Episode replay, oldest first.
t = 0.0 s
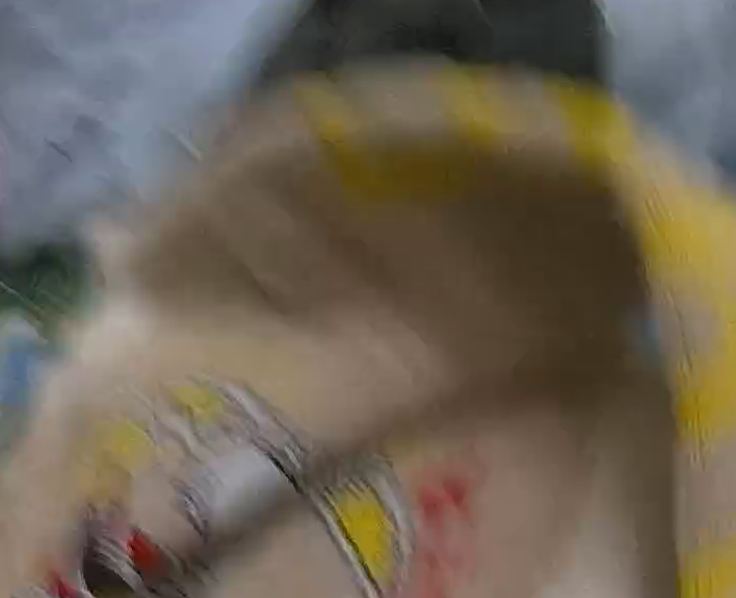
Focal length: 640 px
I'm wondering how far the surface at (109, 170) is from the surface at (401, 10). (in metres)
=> It comes to 0.322 metres.
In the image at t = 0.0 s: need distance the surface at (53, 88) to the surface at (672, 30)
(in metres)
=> About 0.544 metres.
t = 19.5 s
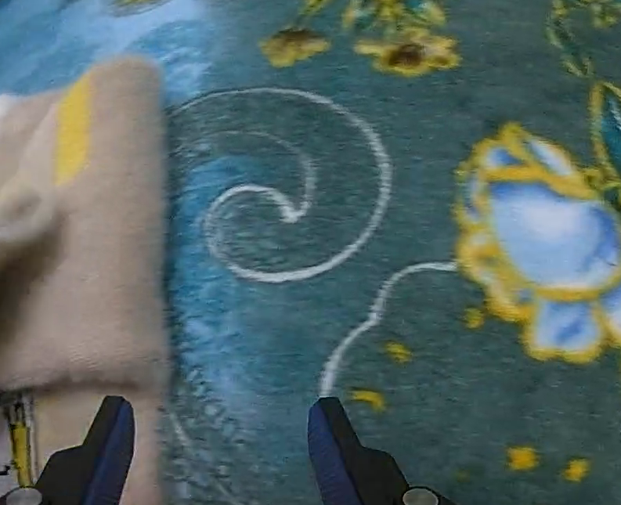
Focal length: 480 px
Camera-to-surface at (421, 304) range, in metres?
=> It's about 0.164 metres away.
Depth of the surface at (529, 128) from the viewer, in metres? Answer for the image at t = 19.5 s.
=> It's 0.174 metres away.
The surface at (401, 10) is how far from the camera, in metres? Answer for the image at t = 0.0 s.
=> It's about 0.283 metres away.
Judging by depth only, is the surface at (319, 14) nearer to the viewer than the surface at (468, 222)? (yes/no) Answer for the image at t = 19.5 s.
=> No
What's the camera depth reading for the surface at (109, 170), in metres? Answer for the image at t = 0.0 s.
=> I'd estimate 0.507 metres.
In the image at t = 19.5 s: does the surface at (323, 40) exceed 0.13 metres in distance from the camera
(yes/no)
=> Yes
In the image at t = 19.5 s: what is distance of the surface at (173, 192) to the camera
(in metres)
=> Looks like 0.209 metres.
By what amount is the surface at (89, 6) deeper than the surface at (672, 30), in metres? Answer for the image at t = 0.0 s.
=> Roughly 0.272 metres farther from the camera.
